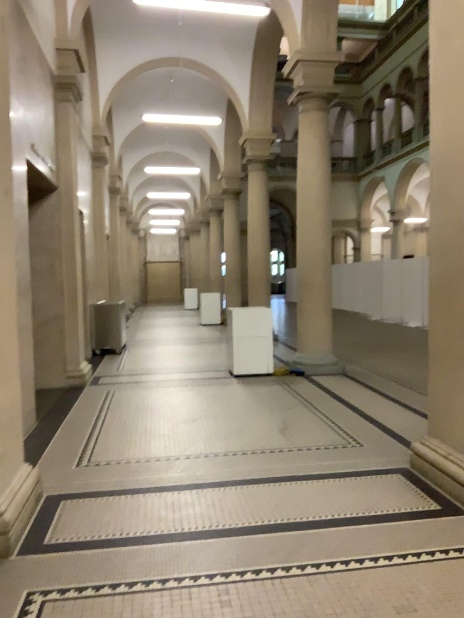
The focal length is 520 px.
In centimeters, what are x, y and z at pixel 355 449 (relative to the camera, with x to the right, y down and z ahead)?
(102, 119, 434)

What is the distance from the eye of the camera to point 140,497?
3.53 metres

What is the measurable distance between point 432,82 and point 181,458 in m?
3.40

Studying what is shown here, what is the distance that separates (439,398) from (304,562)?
1648mm

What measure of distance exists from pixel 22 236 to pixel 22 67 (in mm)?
1290

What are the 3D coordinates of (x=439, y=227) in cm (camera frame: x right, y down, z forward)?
(143, -56, 359)

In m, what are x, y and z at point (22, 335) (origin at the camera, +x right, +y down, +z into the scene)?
(-1.37, 0.18, 3.38)

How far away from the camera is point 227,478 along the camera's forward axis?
3820mm

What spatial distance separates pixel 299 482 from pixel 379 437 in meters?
1.24

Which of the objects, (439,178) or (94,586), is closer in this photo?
(94,586)

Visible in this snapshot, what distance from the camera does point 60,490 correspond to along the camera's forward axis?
3.66 m

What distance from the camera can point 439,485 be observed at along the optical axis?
3.49 meters

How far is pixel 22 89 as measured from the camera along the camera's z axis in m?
3.64

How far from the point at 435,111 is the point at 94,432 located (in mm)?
3944

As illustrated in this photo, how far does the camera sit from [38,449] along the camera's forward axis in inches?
175

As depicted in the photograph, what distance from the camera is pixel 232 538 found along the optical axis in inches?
116

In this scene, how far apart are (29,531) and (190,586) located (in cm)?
115

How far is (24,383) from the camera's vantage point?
350cm

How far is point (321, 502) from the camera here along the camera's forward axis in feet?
11.1
